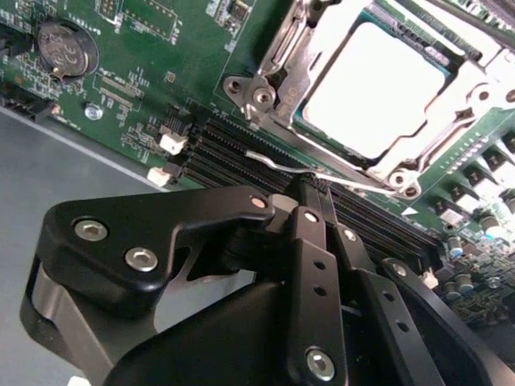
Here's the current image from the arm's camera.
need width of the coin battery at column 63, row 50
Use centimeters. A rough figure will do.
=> I'd estimate 2 centimeters.
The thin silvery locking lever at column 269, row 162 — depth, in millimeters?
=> 164 millimeters from the camera.
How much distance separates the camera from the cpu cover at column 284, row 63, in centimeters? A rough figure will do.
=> 13 centimeters from the camera.
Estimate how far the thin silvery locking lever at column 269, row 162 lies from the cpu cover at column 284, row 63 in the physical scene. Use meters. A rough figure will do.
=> It's about 0.05 meters.
